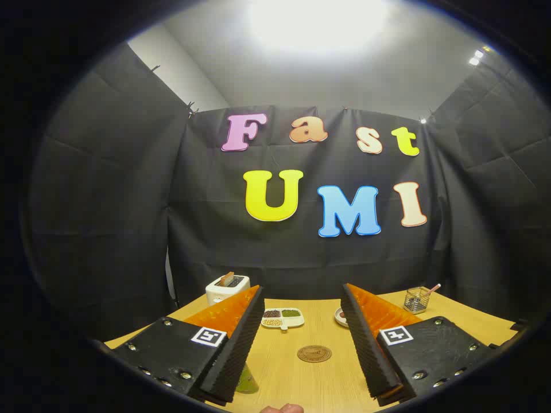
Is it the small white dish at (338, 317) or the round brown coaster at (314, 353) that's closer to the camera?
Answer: the round brown coaster
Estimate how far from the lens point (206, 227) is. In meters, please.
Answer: 0.875 m
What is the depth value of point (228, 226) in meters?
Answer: 0.864 m
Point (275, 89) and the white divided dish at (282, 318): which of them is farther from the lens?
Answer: point (275, 89)
